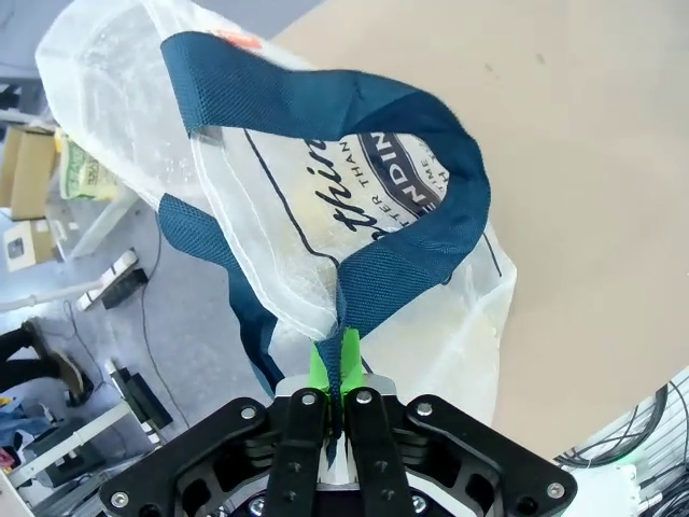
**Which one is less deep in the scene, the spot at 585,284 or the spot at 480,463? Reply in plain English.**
Going with the spot at 480,463.

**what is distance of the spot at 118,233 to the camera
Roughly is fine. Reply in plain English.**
The camera is 61 inches from the spot at 118,233.

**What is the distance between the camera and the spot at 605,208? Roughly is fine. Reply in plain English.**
About 14 inches from the camera.

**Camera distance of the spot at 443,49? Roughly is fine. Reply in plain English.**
That's 14 inches.

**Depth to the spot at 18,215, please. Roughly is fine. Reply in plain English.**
Roughly 56 inches.

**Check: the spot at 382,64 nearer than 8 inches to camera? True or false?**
False

